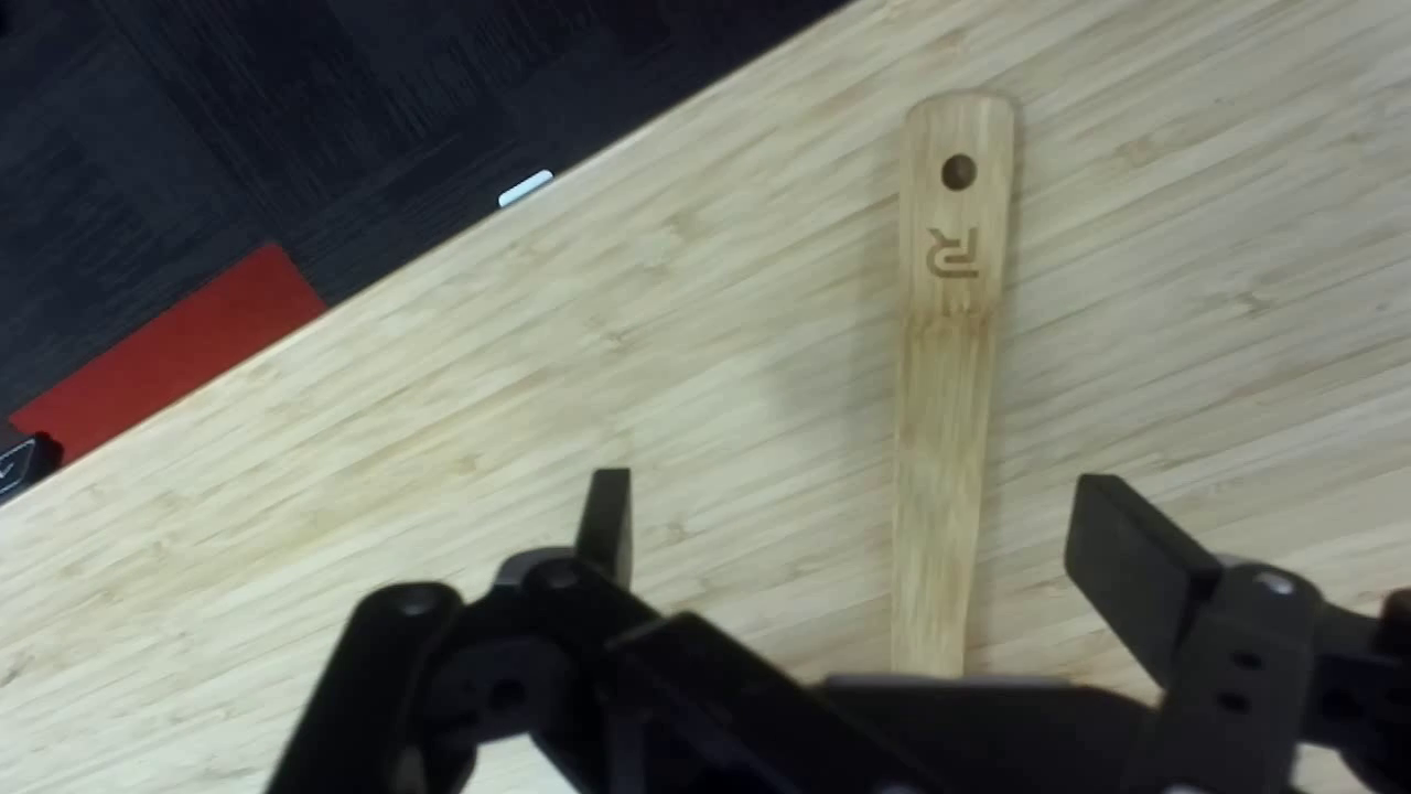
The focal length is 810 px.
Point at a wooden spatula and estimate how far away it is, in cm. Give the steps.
Location: (957, 130)
Edge pixels: (898, 381), (990, 386)
Apparent span = sqrt((990 - 898)**2 + (386 - 381)**2) = 92 px
True span ~ 2.2 cm
Distance = focal length * true span / apparent span = 810 * 2.2 / 92 = 19.4 cm
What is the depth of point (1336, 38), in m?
0.176
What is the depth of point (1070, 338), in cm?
21.3
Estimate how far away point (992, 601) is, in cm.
25.4
